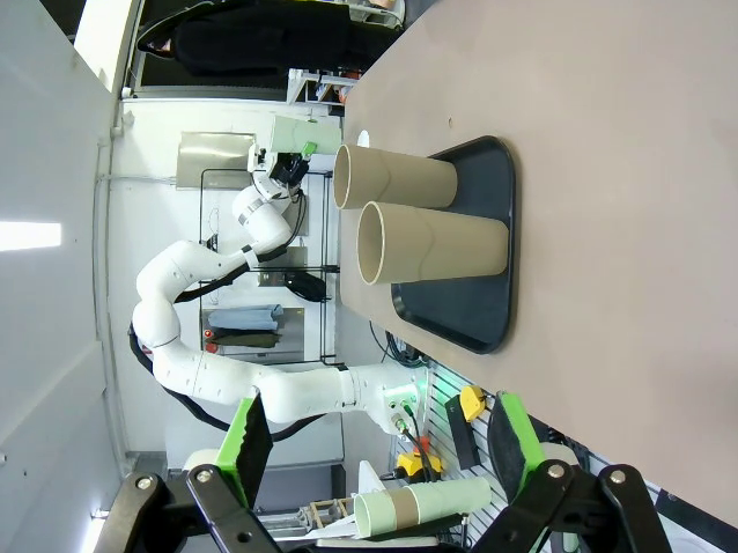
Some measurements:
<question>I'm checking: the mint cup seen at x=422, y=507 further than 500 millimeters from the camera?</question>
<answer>Yes</answer>
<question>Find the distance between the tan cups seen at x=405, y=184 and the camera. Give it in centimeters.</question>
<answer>53.4 centimeters</answer>
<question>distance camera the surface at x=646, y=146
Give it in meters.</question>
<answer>0.276 meters</answer>
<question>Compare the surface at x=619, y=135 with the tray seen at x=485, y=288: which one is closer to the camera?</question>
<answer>The surface at x=619, y=135</answer>
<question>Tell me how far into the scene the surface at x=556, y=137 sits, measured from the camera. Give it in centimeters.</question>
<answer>37.8 centimeters</answer>
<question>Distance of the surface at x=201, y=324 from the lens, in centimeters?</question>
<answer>373.4 centimeters</answer>
